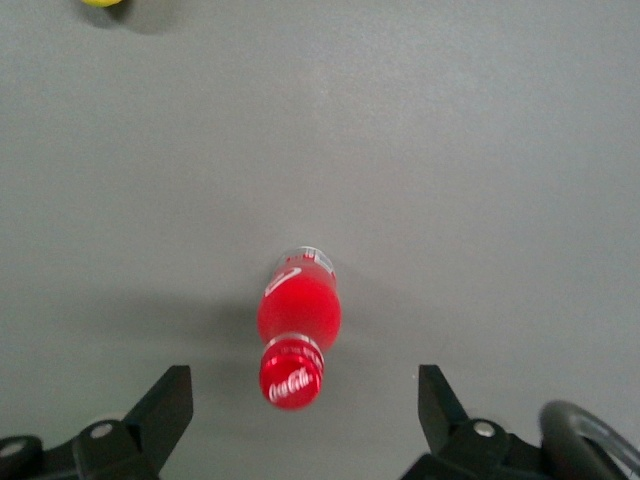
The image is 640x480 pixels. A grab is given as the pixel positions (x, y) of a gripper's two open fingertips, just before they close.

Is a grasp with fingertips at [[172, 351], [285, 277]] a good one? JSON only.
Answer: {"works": false, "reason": "misses"}

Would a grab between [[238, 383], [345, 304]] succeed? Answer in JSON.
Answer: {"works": true}

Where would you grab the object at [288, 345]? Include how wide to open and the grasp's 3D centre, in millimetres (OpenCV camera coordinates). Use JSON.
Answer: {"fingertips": [[241, 345], [344, 351]], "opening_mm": 48, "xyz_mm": [-15, 51, 181]}

